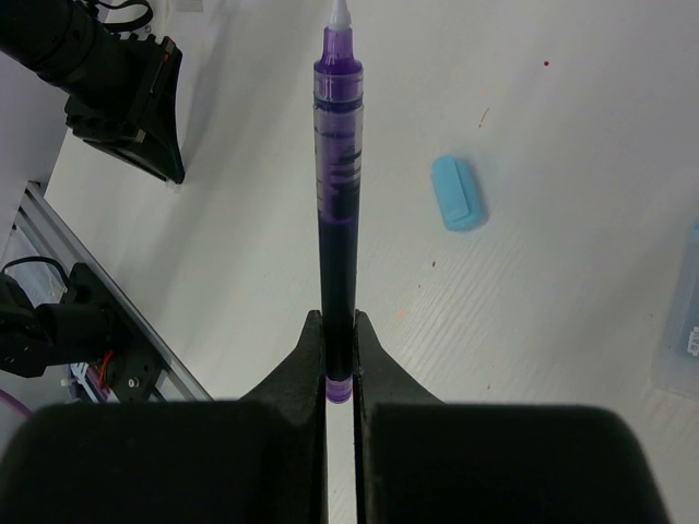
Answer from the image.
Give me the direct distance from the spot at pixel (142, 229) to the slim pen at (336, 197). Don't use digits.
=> four hundred twenty-four millimetres
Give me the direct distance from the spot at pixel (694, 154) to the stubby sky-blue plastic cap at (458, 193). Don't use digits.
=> one hundred seventeen millimetres
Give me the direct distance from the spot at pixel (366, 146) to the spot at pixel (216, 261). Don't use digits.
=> one hundred seventy-four millimetres
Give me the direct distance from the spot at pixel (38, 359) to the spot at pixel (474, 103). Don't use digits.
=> four hundred twenty-four millimetres
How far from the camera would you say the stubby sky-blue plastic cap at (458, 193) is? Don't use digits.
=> two hundred fifty-eight millimetres
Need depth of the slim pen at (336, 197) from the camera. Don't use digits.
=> ninety-one millimetres
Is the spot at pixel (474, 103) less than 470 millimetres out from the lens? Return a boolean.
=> true
